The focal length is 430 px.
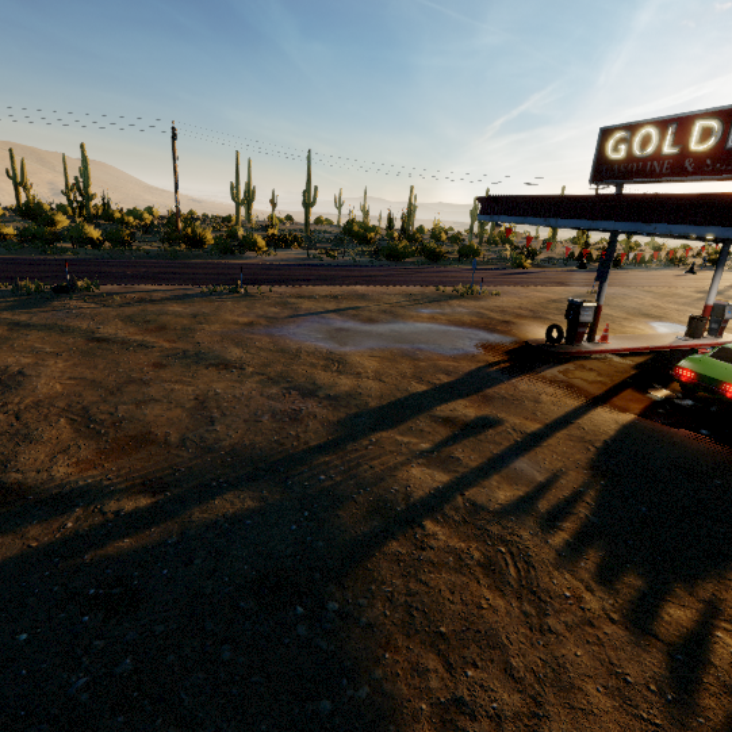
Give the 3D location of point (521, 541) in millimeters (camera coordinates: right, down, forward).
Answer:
(2046, 2292, 5669)

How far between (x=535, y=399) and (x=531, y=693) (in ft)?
23.1

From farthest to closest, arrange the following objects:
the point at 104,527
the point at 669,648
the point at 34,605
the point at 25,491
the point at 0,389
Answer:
1. the point at 0,389
2. the point at 25,491
3. the point at 104,527
4. the point at 34,605
5. the point at 669,648

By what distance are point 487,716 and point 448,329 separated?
1314cm

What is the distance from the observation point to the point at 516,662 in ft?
13.8

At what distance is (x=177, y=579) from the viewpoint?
499 cm

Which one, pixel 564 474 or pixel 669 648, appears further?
pixel 564 474

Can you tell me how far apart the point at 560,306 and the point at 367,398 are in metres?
15.9

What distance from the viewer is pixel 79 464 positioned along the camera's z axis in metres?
6.95

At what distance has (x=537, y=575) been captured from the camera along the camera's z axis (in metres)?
5.18

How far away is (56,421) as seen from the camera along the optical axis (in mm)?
8134

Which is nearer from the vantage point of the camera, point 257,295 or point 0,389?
point 0,389

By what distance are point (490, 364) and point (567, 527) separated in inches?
271

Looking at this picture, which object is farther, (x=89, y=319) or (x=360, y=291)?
(x=360, y=291)

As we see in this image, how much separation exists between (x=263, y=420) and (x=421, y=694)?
18.0 feet

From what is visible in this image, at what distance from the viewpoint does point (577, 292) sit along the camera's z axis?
25.7 m

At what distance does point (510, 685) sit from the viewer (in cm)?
401

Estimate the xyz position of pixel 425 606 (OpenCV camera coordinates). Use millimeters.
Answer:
(653, 2587, 4754)

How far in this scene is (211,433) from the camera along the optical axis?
26.1 ft

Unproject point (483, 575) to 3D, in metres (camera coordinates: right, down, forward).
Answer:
(1.41, 2.47, 5.17)

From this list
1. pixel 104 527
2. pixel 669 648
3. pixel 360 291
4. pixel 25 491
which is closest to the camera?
pixel 669 648

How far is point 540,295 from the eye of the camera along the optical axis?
935 inches

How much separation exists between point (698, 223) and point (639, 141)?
448 centimetres
